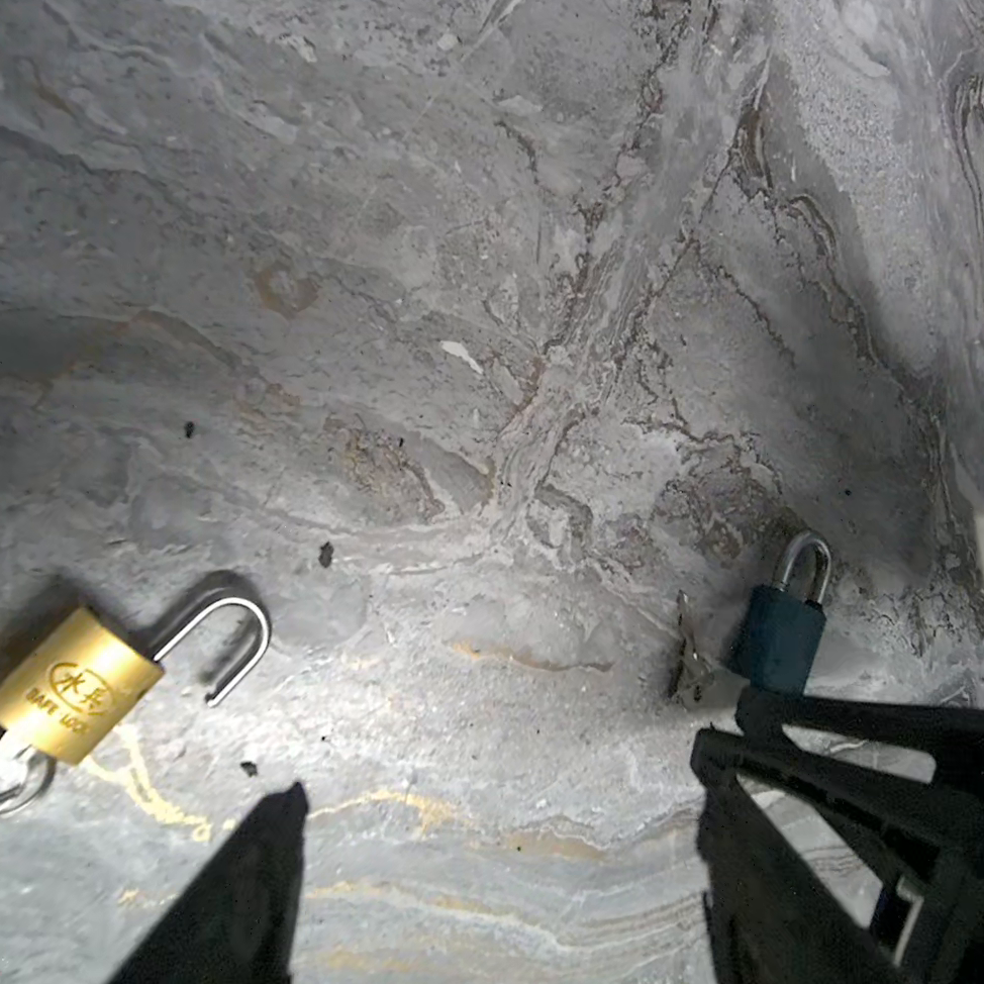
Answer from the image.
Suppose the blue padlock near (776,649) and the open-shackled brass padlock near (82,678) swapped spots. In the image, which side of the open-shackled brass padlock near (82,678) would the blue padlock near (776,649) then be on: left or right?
left

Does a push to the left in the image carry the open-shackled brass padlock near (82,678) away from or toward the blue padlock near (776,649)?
away from

